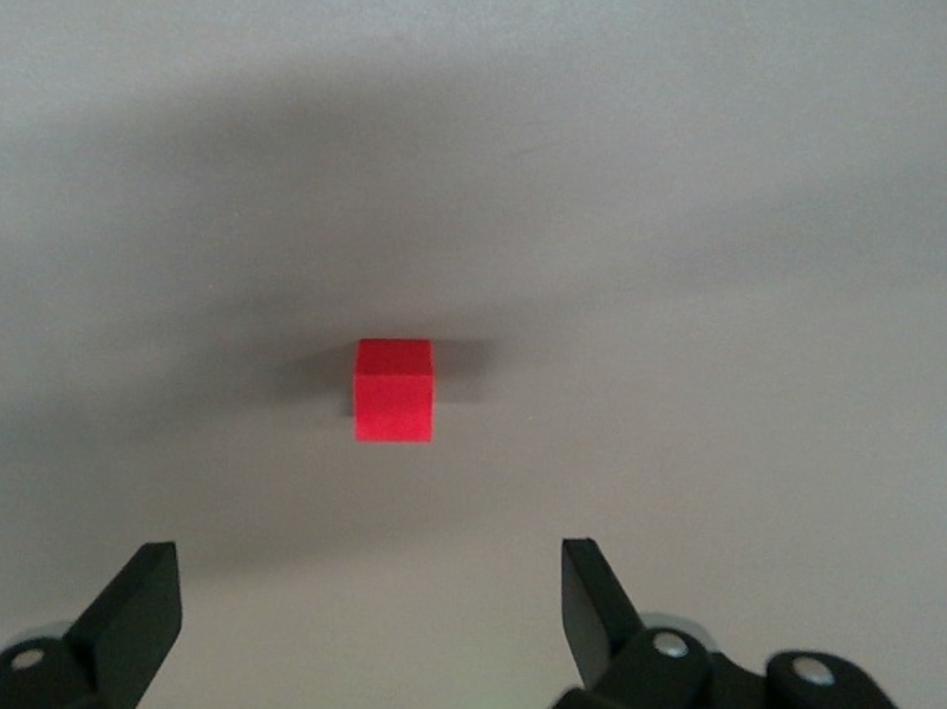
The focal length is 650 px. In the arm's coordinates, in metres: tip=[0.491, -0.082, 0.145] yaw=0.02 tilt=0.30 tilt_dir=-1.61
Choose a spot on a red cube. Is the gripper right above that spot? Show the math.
Red cube: at (394, 369)
Spot straight below the gripper: (393, 308)
Gap right in the picture ≈ 0.002 m
Gap up in the picture ≈ -0.017 m
Picture right, in the arm's axes = (cos(yaw), sin(yaw)) = (cos(0.02), sin(0.02)) = (1.000, 0.020)
Picture up, in the arm's axes = (-sin(yaw), cos(yaw)) = (-0.020, 1.000)
Move = gap right × picture right + gap up × picture up = 0.002 × (1.000, 0.020) + (-0.017) × (-0.020, 1.000) = (0.002, -0.017) m
Goal = tip + move = (0.491, -0.082) + (0.002, -0.017) = (0.493, -0.099) m
Length of the move = √(0.002² + (-0.017)²) = 0.017 m
Lined up (within 0.02 m)? 0.017 < 0.02, so yes
